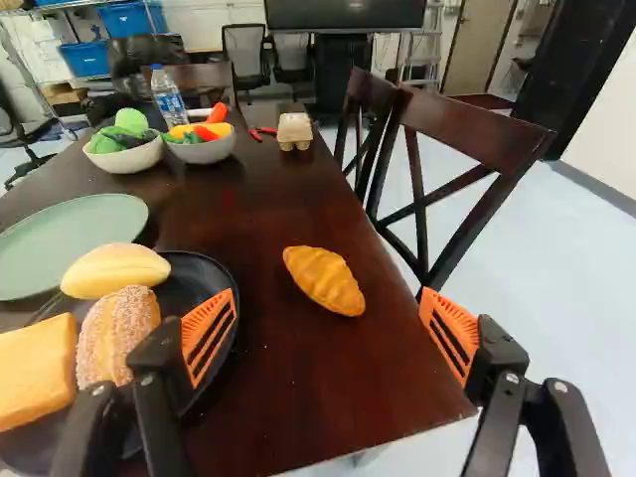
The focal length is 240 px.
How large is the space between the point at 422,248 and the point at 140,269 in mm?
601

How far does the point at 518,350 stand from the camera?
114 mm

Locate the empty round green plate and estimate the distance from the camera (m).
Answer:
(75, 239), 0.417 m

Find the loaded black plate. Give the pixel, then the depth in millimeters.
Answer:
(190, 271), 338 millimeters

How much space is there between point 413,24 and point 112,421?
11.711 feet

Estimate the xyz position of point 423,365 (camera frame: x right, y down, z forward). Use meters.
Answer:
(0.101, 0.125, 0.249)

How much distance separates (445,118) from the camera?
0.518 m

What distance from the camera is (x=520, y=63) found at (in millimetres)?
3575

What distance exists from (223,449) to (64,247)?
1.487 ft

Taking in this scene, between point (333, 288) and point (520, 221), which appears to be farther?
point (520, 221)

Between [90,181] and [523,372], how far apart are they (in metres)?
0.839

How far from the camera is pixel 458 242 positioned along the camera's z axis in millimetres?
504

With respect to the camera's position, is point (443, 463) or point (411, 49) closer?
point (443, 463)

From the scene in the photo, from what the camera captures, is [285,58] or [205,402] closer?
[205,402]

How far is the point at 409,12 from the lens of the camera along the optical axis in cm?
242.1

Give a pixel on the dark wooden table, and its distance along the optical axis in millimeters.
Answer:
(299,389), 235 millimeters

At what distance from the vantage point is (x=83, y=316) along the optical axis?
0.940 feet

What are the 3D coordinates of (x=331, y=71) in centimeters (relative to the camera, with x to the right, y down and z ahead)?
(4.1, -200.2, 270.4)

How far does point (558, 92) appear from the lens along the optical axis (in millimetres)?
1998

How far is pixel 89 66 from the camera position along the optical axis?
2473mm
